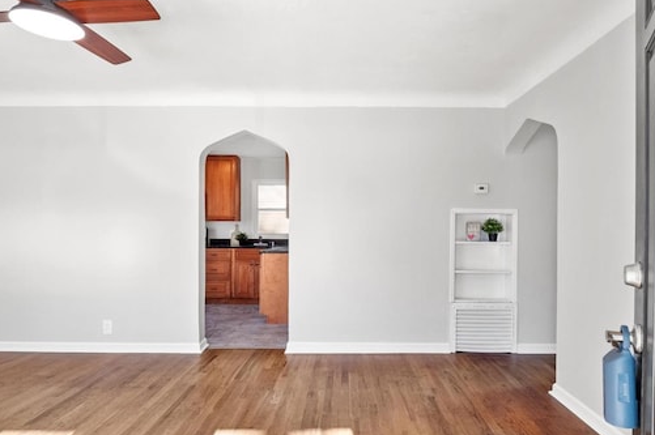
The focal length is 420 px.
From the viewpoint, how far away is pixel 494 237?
4.12m

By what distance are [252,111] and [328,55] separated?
1.29 metres

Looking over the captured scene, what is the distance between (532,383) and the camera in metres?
3.25

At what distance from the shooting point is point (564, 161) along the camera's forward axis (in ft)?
9.76

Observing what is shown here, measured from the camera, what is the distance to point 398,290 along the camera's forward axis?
4109mm

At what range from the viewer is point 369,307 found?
4.12m

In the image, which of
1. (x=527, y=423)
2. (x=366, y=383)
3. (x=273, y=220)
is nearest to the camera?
(x=527, y=423)

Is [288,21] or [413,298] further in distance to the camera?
[413,298]

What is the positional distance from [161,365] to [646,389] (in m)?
3.82

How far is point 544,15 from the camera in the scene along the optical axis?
255 centimetres

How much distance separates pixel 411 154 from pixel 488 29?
1.55 metres

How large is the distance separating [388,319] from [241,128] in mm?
2387

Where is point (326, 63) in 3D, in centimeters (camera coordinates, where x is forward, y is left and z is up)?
(336, 0, 120)

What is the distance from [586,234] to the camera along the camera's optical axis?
8.85ft

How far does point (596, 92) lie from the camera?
2.63 meters

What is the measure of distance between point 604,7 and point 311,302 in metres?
3.21

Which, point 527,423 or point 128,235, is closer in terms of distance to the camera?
point 527,423

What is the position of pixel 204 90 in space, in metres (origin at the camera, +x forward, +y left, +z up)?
(4.08, 1.15, 1.18)

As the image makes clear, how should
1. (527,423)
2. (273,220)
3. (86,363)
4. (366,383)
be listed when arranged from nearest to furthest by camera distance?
(527,423), (366,383), (86,363), (273,220)

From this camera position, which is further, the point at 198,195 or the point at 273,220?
the point at 273,220

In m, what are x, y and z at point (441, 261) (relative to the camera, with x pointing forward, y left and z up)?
(4.11, -1.13, -0.44)

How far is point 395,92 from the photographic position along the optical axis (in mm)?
3996

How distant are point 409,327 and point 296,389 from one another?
4.65ft
